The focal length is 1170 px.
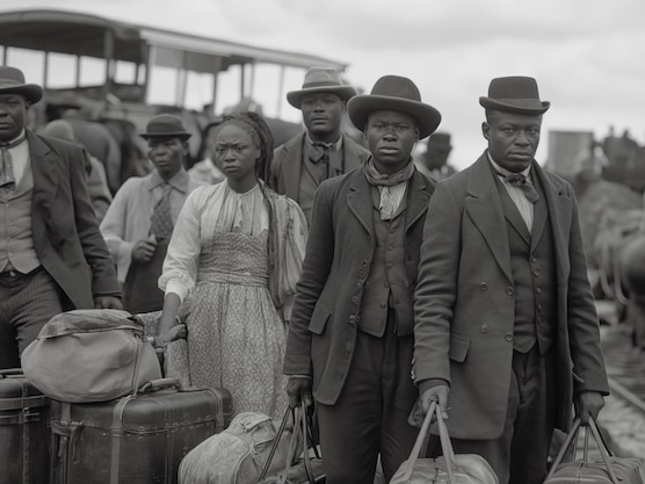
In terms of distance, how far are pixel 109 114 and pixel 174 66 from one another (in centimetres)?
174

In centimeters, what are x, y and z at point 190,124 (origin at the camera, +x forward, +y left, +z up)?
(1743, 196, 175)

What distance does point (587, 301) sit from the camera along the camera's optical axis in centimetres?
497

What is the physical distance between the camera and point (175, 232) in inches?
232

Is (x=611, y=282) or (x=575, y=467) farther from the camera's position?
(x=611, y=282)

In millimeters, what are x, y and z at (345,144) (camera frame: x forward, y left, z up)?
(6837, -132, 570)

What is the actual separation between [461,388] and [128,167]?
12075mm

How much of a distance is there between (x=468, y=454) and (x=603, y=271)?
21283mm

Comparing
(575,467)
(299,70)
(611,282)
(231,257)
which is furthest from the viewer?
(611,282)

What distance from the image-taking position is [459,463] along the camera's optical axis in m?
4.26

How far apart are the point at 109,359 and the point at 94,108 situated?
41.6 feet

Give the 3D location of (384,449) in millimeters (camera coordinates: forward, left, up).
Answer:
(4963, -263, -882)

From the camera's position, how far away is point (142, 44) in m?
18.2

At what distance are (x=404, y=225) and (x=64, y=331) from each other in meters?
1.54

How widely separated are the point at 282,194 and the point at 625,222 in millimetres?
20938

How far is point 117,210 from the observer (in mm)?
7883

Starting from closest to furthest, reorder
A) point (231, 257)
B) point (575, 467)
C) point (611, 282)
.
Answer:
1. point (575, 467)
2. point (231, 257)
3. point (611, 282)

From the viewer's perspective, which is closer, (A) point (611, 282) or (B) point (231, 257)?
(B) point (231, 257)

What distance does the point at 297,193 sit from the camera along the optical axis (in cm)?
671

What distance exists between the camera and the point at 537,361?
486 centimetres

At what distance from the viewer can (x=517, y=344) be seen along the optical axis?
188 inches

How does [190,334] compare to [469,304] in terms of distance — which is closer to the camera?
[469,304]

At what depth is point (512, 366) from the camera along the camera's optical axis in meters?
4.80
